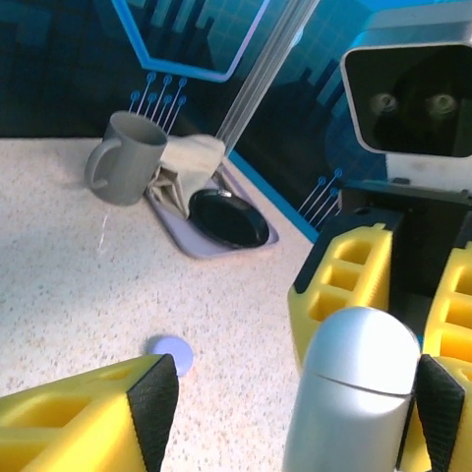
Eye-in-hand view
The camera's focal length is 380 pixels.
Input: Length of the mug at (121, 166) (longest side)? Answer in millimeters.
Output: 135 mm.
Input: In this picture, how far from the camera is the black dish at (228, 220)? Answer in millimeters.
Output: The camera is 671 mm from the black dish at (228, 220).
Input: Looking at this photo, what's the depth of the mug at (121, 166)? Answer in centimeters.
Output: 52.5 cm or so.
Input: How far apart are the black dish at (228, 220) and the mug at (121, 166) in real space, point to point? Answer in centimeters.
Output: 20.4 cm
